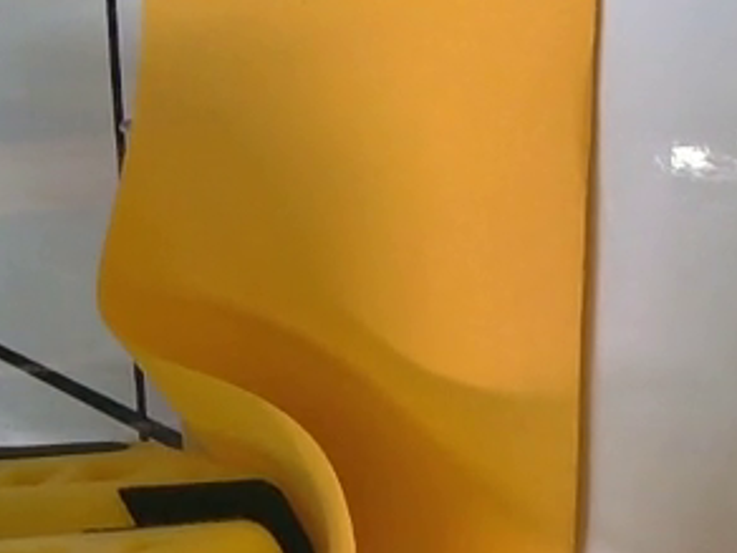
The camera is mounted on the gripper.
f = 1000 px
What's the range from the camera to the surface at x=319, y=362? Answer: 14.3 centimetres
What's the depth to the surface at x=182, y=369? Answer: 16.1 centimetres
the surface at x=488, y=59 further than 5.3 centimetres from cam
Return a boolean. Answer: true
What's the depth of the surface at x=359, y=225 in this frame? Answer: 13.1 centimetres
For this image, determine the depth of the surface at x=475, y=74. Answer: 11.2 centimetres
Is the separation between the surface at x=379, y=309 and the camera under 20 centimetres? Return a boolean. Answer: true
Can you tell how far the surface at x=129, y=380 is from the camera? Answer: 19.9 centimetres
